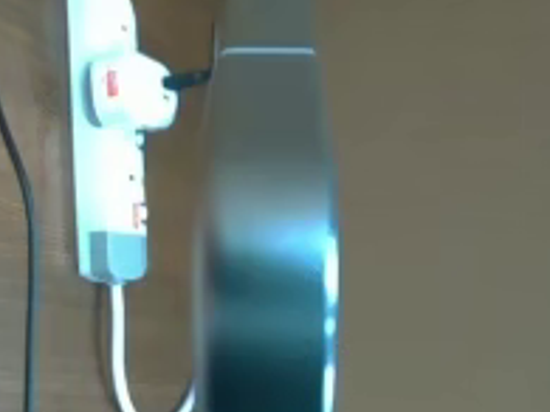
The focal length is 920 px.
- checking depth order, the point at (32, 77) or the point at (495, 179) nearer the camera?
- The point at (32, 77).
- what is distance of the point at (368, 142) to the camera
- 0.99 meters.
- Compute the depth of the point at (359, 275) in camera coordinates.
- 0.98 meters.
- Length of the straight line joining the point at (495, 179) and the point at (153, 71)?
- 0.46 meters.
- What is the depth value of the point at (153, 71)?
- 0.61 meters.
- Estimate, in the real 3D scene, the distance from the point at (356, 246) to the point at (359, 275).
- 0.03 meters.
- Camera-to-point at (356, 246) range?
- 0.98 meters.
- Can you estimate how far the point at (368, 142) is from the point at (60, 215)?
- 0.47 meters.
